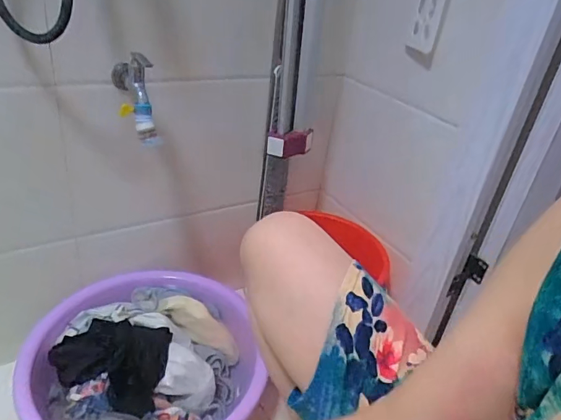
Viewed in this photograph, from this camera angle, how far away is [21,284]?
86.2 cm

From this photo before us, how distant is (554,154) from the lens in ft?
2.448

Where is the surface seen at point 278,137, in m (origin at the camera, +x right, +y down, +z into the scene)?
(-0.004, -0.139, 0.855)

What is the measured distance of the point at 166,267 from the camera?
1.029 m

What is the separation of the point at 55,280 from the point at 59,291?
0.034m

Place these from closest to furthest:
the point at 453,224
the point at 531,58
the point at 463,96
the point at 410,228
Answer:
1. the point at 531,58
2. the point at 463,96
3. the point at 453,224
4. the point at 410,228

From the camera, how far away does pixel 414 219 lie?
88.3 centimetres

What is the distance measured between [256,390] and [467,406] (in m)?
0.523

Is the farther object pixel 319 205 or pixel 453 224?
pixel 319 205

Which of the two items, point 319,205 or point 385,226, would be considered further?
point 319,205

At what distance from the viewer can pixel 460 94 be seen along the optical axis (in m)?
0.741

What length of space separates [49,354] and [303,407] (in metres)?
0.511

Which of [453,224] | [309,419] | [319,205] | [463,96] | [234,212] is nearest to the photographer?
[309,419]

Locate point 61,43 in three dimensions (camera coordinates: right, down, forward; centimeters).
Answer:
(-34.2, -26.0, 69.7)

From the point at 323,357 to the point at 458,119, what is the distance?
0.487 meters

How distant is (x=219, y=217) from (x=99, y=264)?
0.271 meters

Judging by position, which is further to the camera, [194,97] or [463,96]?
[194,97]

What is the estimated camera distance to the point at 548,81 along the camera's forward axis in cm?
70.6

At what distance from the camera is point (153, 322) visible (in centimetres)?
86.4

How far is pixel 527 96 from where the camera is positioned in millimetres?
707

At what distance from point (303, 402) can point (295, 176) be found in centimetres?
66.2

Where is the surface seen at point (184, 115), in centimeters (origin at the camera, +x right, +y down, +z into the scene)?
(-19.4, -19.2, 90.4)

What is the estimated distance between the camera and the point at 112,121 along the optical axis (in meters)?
0.775
